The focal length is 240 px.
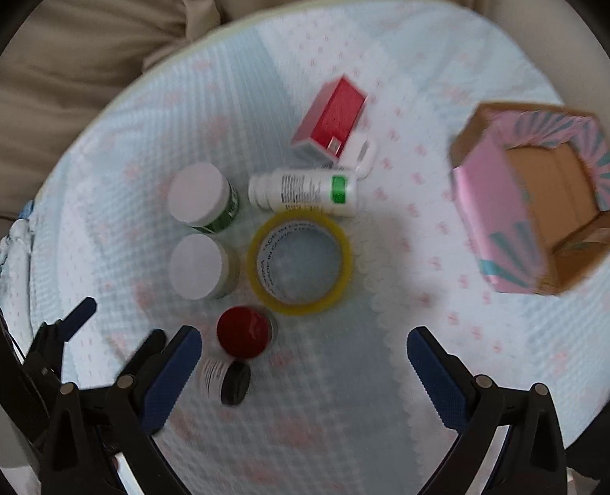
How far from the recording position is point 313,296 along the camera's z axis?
24.1cm

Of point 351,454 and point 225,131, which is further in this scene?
point 225,131

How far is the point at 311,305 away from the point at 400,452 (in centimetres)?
21.4

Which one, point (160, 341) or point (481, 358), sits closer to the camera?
point (160, 341)

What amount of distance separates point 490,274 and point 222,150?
35.0 cm

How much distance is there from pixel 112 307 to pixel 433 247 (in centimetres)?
45.0

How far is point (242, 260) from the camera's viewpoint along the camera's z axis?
260 millimetres

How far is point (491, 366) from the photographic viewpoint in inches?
7.41

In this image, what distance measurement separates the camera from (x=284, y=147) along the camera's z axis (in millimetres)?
273

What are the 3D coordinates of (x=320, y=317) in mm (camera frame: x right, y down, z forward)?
(16, 71, 236)

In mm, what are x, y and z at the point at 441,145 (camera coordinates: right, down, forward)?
(162, -124, 238)

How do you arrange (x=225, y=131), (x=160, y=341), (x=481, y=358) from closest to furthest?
(x=160, y=341), (x=481, y=358), (x=225, y=131)

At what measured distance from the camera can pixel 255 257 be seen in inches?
9.12

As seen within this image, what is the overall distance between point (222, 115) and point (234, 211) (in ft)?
0.524

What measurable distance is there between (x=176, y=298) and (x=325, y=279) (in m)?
0.184

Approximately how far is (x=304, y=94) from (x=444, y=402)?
0.345 m

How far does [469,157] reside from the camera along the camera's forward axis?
0.573 feet

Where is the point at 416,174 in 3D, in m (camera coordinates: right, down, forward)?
(0.124, -0.082, 0.241)

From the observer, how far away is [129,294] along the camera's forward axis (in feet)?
0.921

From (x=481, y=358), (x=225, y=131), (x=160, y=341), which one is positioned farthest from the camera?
(x=225, y=131)

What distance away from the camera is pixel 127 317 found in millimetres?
276

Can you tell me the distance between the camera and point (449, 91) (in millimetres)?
240

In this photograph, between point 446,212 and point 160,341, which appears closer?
point 160,341
